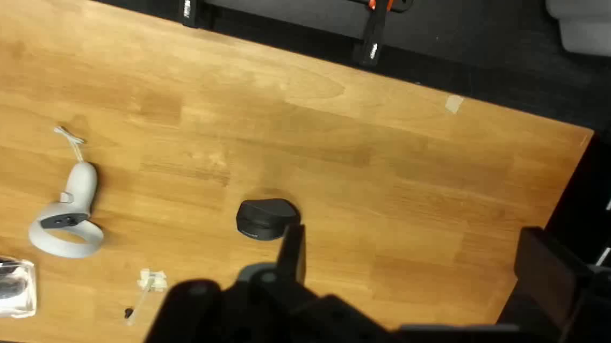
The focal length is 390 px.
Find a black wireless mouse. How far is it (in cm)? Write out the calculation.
Pixel: (265, 216)
Endpoints: (236, 219), (300, 219)
Apparent size = 300 - 236 = 64 px
True size: about 10.4 cm
Distance = focal length * true size / apparent size = 390 * 10.4 / 64 = 63.4 cm
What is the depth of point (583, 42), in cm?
128.3
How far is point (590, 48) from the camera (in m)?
1.263
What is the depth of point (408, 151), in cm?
64.2
